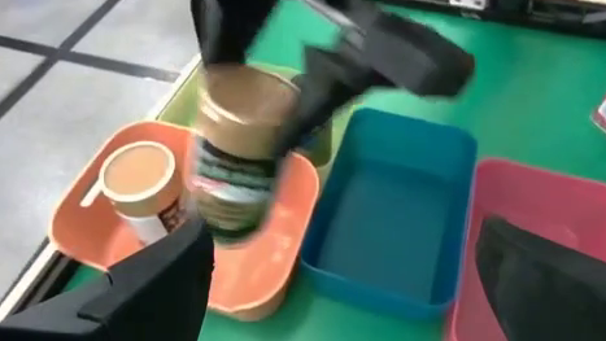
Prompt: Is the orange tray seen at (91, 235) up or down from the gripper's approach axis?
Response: Down

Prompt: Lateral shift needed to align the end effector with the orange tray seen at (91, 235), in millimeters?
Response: Left by 206 millimeters

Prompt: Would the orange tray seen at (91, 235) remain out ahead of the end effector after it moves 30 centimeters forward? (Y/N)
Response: N

